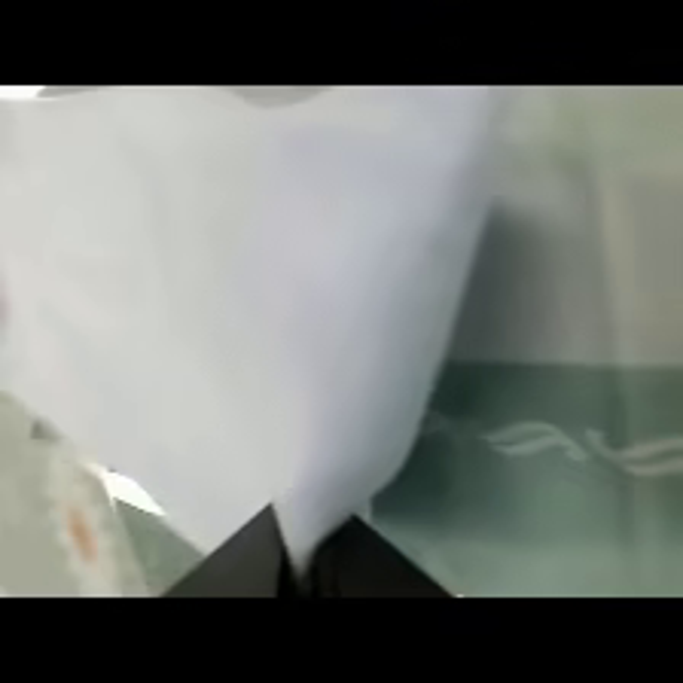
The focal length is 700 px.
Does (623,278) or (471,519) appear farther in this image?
(471,519)

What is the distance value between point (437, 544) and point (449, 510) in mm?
12

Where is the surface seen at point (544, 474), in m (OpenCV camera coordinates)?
(0.060, 0.023, 0.169)

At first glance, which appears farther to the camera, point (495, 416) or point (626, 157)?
point (495, 416)

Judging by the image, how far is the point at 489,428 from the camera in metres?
0.179

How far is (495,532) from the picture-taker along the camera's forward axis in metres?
0.184

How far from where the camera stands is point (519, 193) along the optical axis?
0.153 m

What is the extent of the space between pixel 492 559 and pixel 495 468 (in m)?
0.026

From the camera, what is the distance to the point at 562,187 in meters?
0.144

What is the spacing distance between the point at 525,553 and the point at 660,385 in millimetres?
58

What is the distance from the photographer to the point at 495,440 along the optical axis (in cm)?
17.8

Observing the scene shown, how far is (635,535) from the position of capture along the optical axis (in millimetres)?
155

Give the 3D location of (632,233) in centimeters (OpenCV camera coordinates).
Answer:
(6.6, -2.9, 13.7)

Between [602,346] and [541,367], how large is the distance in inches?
0.64

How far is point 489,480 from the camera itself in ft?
0.597

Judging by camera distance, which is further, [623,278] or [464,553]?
[464,553]

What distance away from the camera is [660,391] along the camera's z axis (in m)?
0.143

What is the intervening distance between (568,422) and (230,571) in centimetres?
8.4

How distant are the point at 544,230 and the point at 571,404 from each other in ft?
0.130

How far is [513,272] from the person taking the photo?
0.522 ft

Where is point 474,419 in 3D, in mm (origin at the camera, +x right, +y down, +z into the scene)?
(46, 10, 182)
